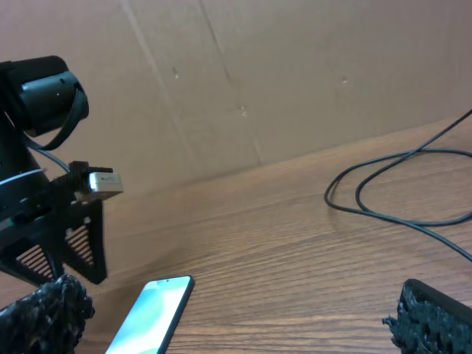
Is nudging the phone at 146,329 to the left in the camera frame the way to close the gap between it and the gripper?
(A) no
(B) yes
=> (A) no
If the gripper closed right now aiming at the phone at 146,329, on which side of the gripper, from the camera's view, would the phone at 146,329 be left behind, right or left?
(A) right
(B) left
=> (B) left
